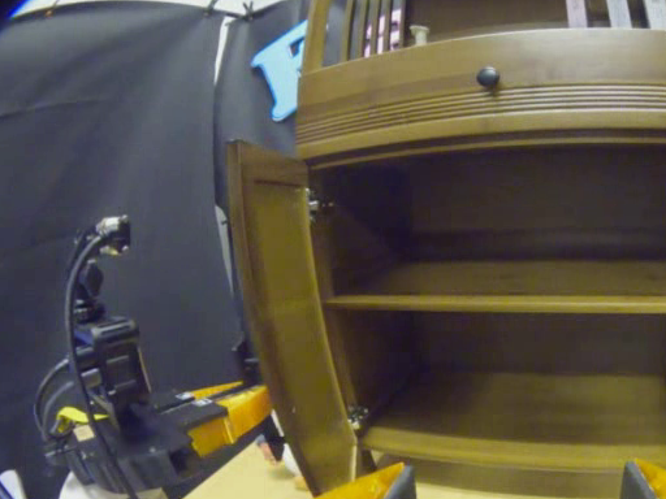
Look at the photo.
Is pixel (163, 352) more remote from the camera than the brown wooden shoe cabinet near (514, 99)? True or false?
True

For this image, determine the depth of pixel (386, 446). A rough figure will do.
Around 24 inches

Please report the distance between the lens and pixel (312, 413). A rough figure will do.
Around 21 inches

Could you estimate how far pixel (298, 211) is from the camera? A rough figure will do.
Around 22 inches

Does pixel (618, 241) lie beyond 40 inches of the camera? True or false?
False

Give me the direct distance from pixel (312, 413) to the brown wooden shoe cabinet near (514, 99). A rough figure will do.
Around 20 inches

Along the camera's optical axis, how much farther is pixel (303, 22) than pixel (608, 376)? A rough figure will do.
Around 16 inches

